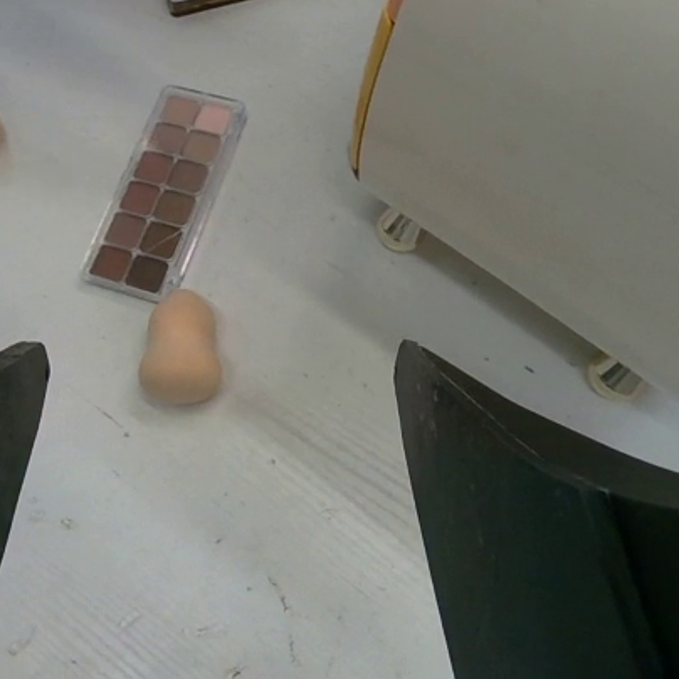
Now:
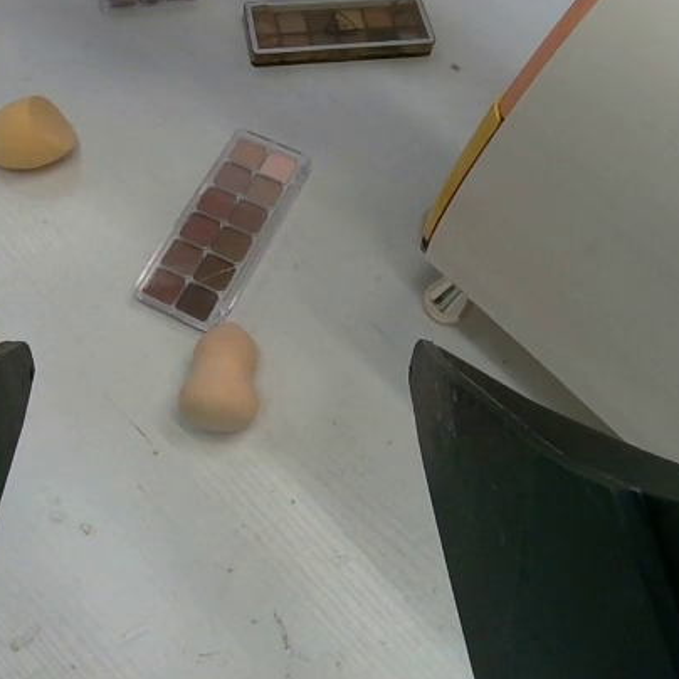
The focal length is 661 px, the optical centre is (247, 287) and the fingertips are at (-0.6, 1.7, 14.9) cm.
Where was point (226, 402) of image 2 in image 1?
[188, 373]
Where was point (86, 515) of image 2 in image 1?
[65, 509]
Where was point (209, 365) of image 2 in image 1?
[167, 338]
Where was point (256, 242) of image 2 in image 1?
[200, 202]
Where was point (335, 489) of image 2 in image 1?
[314, 443]
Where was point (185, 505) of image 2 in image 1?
[164, 482]
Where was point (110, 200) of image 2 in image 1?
[43, 184]
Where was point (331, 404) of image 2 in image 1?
[300, 356]
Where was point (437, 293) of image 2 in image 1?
[389, 222]
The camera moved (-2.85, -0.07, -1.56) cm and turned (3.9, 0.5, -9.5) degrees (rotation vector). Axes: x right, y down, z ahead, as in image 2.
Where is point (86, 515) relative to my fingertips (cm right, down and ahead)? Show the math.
In image 1: (65, 509)
Lens distortion: small
Corrected for the turn = (65, 509) rotated by (-3.9, -0.5, 9.5) degrees = (15, 526)
Shift in x = 15 − 86 = -71 px
Pixels from centre = 15 − 247 = -232 px
Depth = (focal length × move right − pixels from centre × move ahead) ÷ shift = (661 × (-2.85) − (-232) × (-1.56)) ÷ (-71) = (-1883.85 − 361.92) ÷ (-71) = -2245.77 ÷ (-71) = 31.6 cm
Right of the camera = (x − centre x) × depth ÷ focal length = (86 − 247) × 31.6 ÷ 661 = -7.7 cm
Down from the camera = (y − centre y) × depth ÷ focal length = (515 − 287) × 31.6 ÷ 661 = 10.9 cm
From the fingertips = (right, down, depth) − fingertips = (-7.7, 10.9, 31.6) − (-0.6, 1.7, 14.9) = (-7.1, 9.2, 16.7) cm
Would the fingertips close on that exact spot? no
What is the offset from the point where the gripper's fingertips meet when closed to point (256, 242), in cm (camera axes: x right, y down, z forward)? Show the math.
In image 1: (200, 202)
Lens distortion: small
Corrected for the turn = (200, 202) rotated by (-3.9, -0.5, 9.5) degrees = (205, 240)
Shift in x = 205 − 256 = -51 px
Pixels from centre = 205 − 247 = -42 px
Depth = (focal length × move right − pixels from centre × move ahead) ÷ shift = (661 × (-2.85) − (-42) × (-1.56)) ÷ (-51) = (-1883.85 − 65.52) ÷ (-51) = -1949.37 ÷ (-51) = 38.2 cm
Right of the camera = (x − centre x) × depth ÷ focal length = (256 − 247) × 38.2 ÷ 661 = 0.5 cm
Down from the camera = (y − centre y) × depth ÷ focal length = (242 − 287) × 38.2 ÷ 661 = -2.6 cm
From the fingertips = (right, down, depth) − fingertips = (0.5, -2.6, 38.2) − (-0.6, 1.7, 14.9) = (1.1, -4.3, 23.3) cm
Would the fingertips close on that exact spot? no
